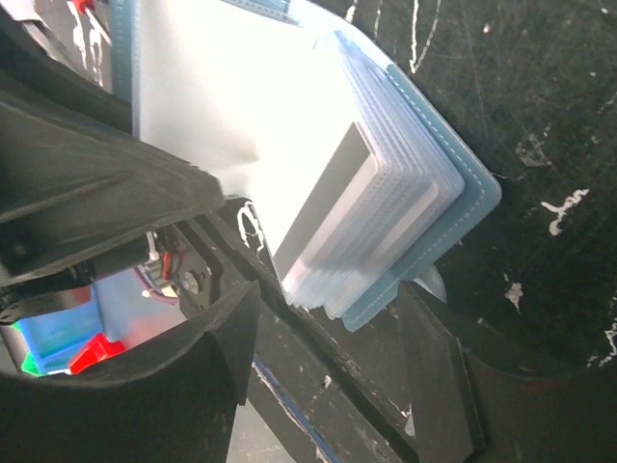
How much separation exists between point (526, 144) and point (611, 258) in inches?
1.50

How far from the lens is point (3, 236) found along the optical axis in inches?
5.83

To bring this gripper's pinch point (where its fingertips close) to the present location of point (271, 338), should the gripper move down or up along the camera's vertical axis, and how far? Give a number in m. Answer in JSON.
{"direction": "down", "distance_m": 0.054}

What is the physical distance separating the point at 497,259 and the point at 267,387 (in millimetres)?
227

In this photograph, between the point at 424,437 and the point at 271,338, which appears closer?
the point at 424,437

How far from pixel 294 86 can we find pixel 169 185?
6.1cm

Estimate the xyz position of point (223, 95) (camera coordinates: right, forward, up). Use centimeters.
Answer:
(-3.1, 15.3, 4.9)

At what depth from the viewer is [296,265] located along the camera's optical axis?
0.16 metres

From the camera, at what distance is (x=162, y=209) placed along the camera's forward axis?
0.17 metres

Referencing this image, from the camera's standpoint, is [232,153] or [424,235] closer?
[424,235]

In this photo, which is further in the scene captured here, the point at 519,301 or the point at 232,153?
the point at 232,153

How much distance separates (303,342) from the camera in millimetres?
260

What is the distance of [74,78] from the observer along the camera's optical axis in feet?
0.56

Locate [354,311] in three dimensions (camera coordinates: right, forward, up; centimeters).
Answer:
(1.9, 17.2, -3.3)

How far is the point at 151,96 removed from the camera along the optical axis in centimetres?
14.9

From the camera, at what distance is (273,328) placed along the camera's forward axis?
28.2cm

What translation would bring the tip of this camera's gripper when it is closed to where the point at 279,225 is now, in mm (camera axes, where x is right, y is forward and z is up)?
(-13, 19, 22)

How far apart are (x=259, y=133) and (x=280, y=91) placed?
0.068 feet

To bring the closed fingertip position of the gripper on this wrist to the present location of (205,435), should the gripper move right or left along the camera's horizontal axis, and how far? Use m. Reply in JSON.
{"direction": "left", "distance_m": 0.023}

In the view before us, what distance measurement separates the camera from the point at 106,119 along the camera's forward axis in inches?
6.89

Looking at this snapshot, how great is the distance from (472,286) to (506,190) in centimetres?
3.8

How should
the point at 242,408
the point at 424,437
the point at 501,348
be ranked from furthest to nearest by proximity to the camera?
the point at 242,408 > the point at 424,437 > the point at 501,348

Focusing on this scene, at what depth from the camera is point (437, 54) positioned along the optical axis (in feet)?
0.41

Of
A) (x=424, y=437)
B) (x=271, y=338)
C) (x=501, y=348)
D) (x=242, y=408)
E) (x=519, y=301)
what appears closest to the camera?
(x=501, y=348)

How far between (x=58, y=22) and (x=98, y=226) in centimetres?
32.9

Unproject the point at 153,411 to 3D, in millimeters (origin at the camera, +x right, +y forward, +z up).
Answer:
(-23, 64, -27)

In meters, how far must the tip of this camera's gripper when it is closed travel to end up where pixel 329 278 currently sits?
0.01
